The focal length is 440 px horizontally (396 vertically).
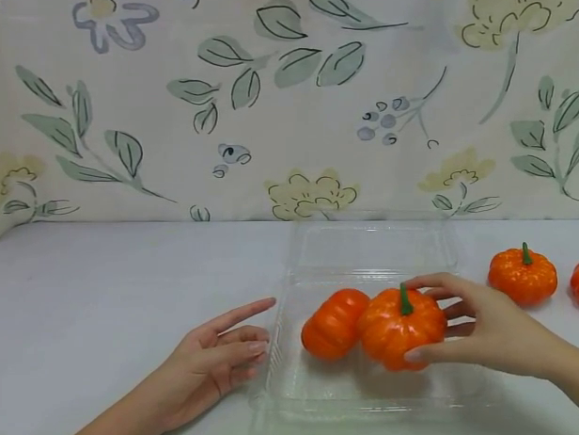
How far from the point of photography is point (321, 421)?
425mm

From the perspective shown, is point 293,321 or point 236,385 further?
point 293,321

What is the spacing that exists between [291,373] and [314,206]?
0.28m

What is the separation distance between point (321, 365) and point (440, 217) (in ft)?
1.04

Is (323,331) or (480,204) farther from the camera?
(480,204)

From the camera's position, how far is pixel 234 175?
0.65 metres

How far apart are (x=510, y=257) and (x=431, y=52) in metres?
0.29

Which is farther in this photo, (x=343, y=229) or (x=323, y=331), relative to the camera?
(x=343, y=229)

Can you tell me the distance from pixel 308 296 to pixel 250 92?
0.953 ft

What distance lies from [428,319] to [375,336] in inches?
2.01

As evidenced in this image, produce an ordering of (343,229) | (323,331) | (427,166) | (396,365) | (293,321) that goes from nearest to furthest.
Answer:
1. (396,365)
2. (323,331)
3. (293,321)
4. (427,166)
5. (343,229)

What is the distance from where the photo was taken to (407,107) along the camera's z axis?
1.767 feet

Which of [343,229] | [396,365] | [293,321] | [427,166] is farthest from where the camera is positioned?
[343,229]

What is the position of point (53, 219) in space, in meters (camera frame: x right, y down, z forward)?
(-0.338, 0.002, 0.735)

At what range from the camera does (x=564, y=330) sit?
0.48m

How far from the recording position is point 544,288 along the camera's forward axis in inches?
18.79

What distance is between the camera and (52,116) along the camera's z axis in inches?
23.57

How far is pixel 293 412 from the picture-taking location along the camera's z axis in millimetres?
439

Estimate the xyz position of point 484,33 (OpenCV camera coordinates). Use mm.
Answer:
(216, -231, 456)

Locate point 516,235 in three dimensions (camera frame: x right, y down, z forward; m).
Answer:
(0.342, 0.031, 0.618)

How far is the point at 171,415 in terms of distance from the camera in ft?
1.38

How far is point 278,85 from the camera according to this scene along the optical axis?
1.798 ft

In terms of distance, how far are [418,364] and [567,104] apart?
417 mm
